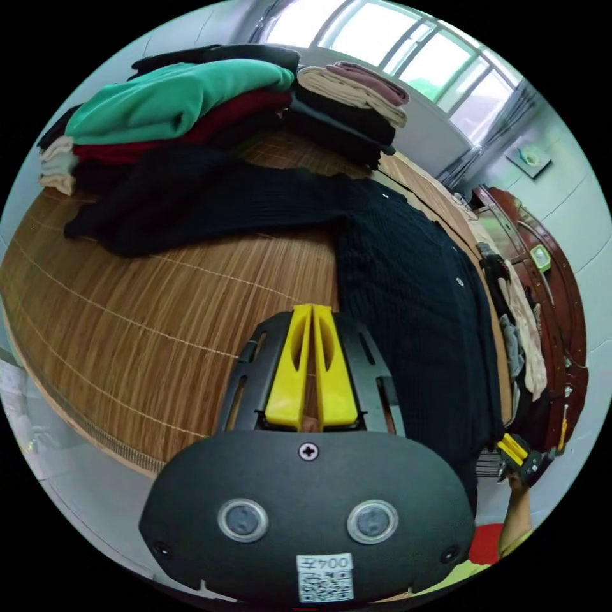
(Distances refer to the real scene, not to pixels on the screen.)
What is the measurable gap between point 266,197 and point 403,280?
0.27 metres

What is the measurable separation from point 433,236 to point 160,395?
2.288 feet

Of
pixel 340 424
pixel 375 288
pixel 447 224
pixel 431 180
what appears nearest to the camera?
pixel 340 424

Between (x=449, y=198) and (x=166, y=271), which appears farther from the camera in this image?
(x=449, y=198)

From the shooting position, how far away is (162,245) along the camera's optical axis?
0.17 m

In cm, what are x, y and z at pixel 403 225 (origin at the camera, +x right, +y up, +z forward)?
(23.7, 21.5, 38.3)

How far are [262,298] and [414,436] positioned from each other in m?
0.27

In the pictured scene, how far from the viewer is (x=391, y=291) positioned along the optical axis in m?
0.27

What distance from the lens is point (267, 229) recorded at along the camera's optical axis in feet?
0.75

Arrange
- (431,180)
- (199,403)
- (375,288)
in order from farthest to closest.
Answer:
(431,180), (375,288), (199,403)

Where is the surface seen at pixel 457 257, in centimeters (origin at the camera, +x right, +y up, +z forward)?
(53.0, 19.3, 49.1)

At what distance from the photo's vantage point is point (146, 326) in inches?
5.39

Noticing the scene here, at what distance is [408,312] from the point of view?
264 millimetres

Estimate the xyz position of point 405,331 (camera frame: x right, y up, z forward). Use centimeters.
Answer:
(14.7, -2.9, 24.7)

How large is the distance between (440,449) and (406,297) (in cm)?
26.4

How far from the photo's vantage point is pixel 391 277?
0.910ft

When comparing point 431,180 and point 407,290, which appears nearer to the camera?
point 407,290

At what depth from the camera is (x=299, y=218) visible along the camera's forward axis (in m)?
0.24

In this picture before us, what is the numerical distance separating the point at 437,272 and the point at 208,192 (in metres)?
0.49

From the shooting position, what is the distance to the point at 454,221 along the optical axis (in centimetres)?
77.1

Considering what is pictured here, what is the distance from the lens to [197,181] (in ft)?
0.58

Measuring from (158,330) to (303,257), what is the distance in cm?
19.3

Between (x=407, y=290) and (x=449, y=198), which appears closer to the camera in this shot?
(x=407, y=290)
